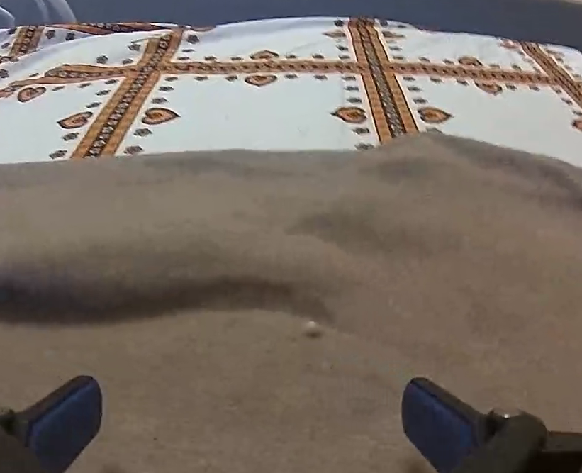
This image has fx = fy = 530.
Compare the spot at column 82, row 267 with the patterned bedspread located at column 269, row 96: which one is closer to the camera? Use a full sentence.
Of the spot at column 82, row 267 and the patterned bedspread located at column 269, row 96, the one in front from the camera's view is the spot at column 82, row 267.
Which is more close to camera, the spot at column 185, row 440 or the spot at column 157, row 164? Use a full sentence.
In the depth comparison of the spot at column 185, row 440 and the spot at column 157, row 164, the closer one is the spot at column 185, row 440.
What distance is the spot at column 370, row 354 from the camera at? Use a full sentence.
The spot at column 370, row 354 appears at a camera distance of 0.196 metres.
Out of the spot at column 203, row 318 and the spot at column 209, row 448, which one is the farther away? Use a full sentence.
Measured from the camera, the farther of the spot at column 203, row 318 and the spot at column 209, row 448 is the spot at column 203, row 318.
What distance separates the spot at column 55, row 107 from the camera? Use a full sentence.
The image puts the spot at column 55, row 107 at a depth of 0.384 metres.
